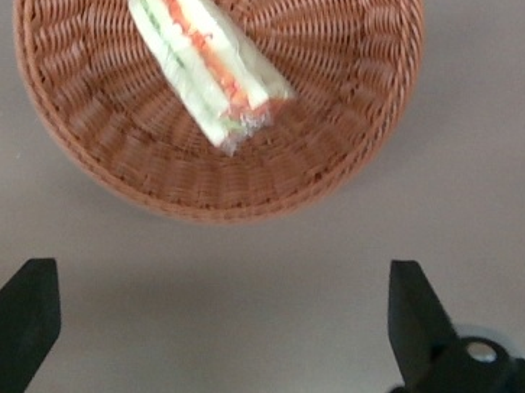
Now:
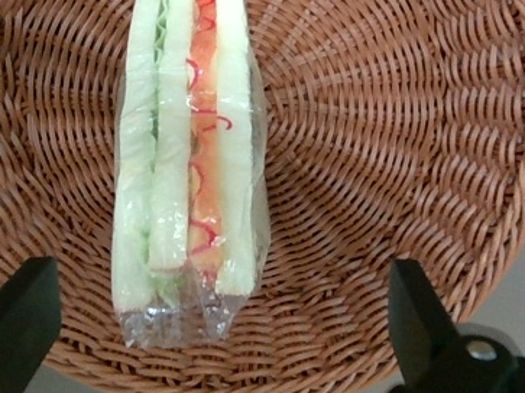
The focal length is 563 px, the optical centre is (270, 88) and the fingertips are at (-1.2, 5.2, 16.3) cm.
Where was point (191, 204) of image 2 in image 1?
[218, 80]
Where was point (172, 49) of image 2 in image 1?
[163, 22]
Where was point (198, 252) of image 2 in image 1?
[233, 96]
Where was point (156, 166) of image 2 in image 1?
[192, 77]
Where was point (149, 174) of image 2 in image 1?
[191, 82]
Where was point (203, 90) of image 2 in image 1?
[189, 29]
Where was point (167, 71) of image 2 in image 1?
[168, 34]
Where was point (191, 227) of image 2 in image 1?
[224, 89]
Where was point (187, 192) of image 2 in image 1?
[212, 77]
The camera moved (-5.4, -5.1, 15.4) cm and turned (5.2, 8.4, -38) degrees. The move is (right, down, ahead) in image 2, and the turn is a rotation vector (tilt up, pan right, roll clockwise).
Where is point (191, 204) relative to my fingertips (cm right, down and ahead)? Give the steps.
Match in image 1: (218, 80)
Lens distortion: small
With the camera's turn undone = (218, 80) rotated by (-5.2, -8.4, 38) degrees = (139, 70)
Disparity in y = 70 - 204 = -134 px
Pixels from centre = 70 - 88 = -18 px
Depth = (focal length * move down - pixels from centre * move ahead) / disparity = (563 * (-5.1) - (-18) * 15.4) / (-134) = (-2871.3 - (-277.2)) / (-134) = -2594.1 / (-134) = 19.4 cm
Right of the camera = (x - centre x) * depth / focal length = (191 - 270) * 19.4 / 563 = -2.7 cm
Down from the camera = (y - centre y) * depth / focal length = (204 - 88) * 19.4 / 563 = 4.0 cm
Offset = (right, down, depth) - fingertips = (-2.7, 4.0, 19.4) - (-1.2, 5.2, 16.3) = (-1.5, -1.2, 3.1) cm
Is that point where the fingertips would close? no
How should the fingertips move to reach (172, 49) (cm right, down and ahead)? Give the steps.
Match in image 1: (163, 22)
Lens distortion: small
With the camera's turn undone = (163, 22) rotated by (-5.2, -8.4, 38) degrees = (132, -11)
Disparity in y = -11 - 49 = -60 px
Pixels from centre = -11 - 88 = -99 px
Depth = (focal length * move down - pixels from centre * move ahead) / disparity = (563 * (-5.1) - (-99) * 15.4) / (-60) = (-2871.3 - (-1524.6)) / (-60) = -1346.7 / (-60) = 22.4 cm
Right of the camera = (x - centre x) * depth / focal length = (172 - 270) * 22.4 / 563 = -3.9 cm
Down from the camera = (y - centre y) * depth / focal length = (49 - 88) * 22.4 / 563 = -1.6 cm
Offset = (right, down, depth) - fingertips = (-3.9, -1.6, 22.4) - (-1.2, 5.2, 16.3) = (-2.7, -6.8, 6.1) cm
Is that point where the fingertips would close? no
